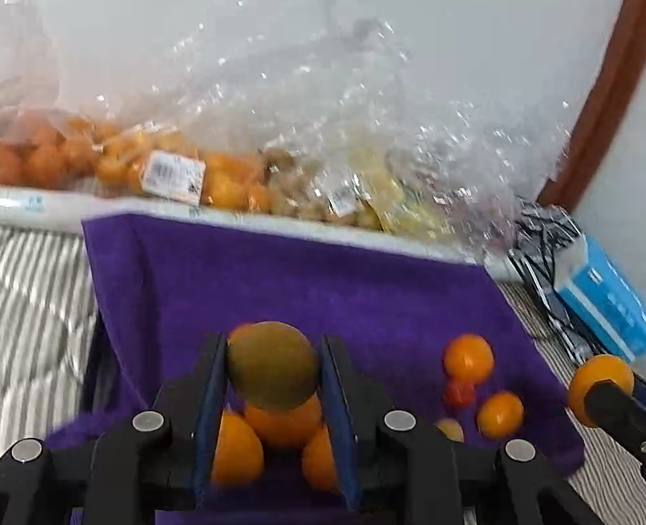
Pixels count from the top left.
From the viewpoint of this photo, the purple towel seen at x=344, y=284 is 332 mm away.
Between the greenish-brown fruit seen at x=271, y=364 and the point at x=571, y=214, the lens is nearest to the greenish-brown fruit seen at x=271, y=364.
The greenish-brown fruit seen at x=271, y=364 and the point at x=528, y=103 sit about 600 mm from each other.
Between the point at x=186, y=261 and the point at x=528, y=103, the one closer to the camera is the point at x=186, y=261.
